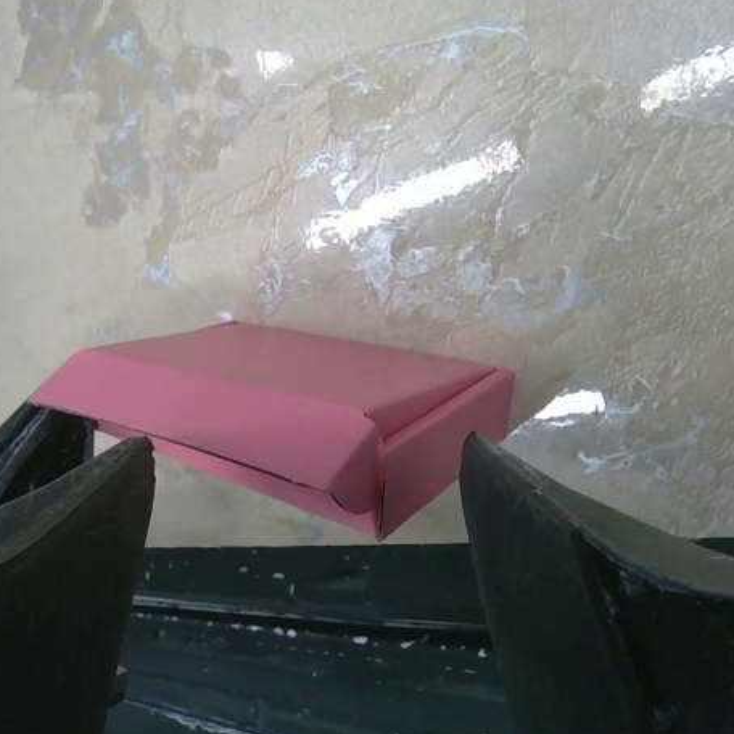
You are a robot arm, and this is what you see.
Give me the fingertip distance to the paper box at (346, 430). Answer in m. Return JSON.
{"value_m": 0.012}
